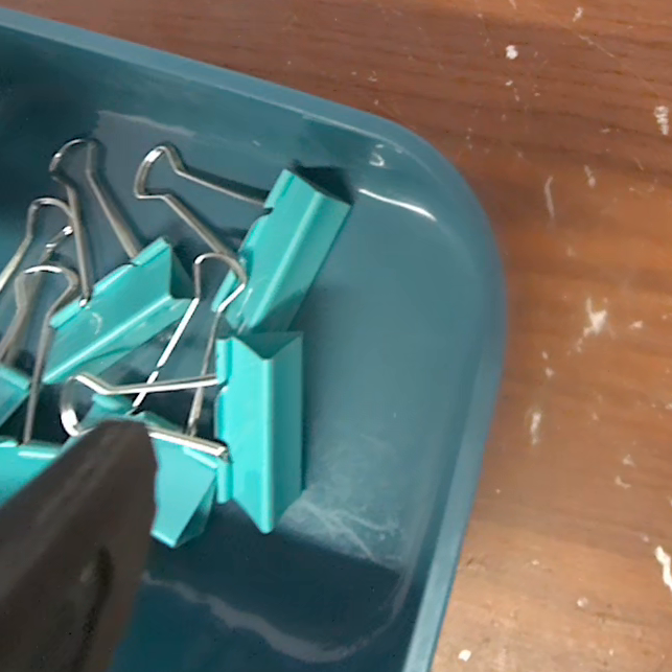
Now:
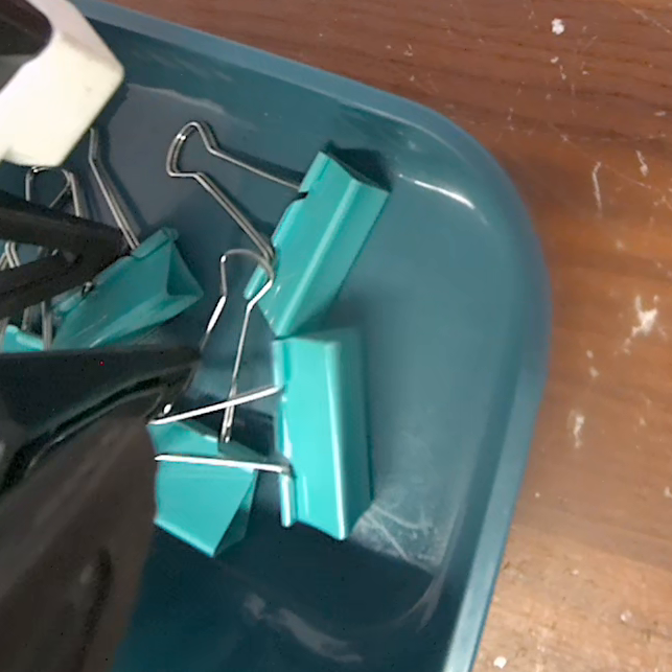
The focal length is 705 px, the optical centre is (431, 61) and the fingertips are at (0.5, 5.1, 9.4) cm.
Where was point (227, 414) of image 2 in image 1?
[192, 409]
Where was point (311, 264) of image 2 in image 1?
[278, 273]
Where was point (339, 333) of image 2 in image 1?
[291, 334]
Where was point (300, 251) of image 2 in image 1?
[267, 260]
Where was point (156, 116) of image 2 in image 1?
[129, 141]
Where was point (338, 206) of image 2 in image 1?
[302, 219]
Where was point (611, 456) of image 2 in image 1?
[566, 449]
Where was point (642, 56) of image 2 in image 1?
[588, 79]
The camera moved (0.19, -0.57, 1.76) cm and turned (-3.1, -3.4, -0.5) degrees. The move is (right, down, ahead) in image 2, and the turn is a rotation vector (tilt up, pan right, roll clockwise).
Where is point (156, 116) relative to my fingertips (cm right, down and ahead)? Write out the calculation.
Same point in image 1: (129, 141)
Lens distortion: small
With the camera's turn undone = (129, 141) rotated by (3.1, 3.4, 0.5) degrees = (178, 99)
Parallax in x = 178 - 156 = 22 px
Pixels from centre = 178 - 431 = -253 px
Depth = (focal length * move right - pixels from centre * move ahead) / parallax = (705 * 0.19 - (-253) * 1.76) / 22 = (133.95 - (-445.28)) / 22 = 579.23 / 22 = 26.3 cm
Right of the camera ≈ -10.3 cm
Down from the camera ≈ 1.9 cm
From the fingertips = (right, down, depth) - fingertips = (-10.3, 1.9, 26.3) - (0.5, 5.1, 9.4) = (-10.8, -3.2, 16.9) cm
Between the fingers? no
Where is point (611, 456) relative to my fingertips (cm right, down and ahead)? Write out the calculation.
Same point in image 1: (566, 449)
Lens distortion: small
With the camera's turn undone = (566, 449) rotated by (3.1, 3.4, 0.5) degrees = (602, 407)
Parallax in y = 407 - 456 = -49 px
Pixels from centre = 407 - 61 = 346 px
Depth = (focal length * move down - pixels from centre * move ahead) / parallax = (705 * (-0.57) - 346 * 1.76) / (-49) = (-401.85 - 608.96) / (-49) = -1010.81 / (-49) = 20.6 cm
Right of the camera ≈ 5.2 cm
Down from the camera ≈ 10.8 cm
From the fingertips = (right, down, depth) - fingertips = (5.2, 10.8, 20.6) - (0.5, 5.1, 9.4) = (4.7, 5.7, 11.2) cm
Between the fingers? no
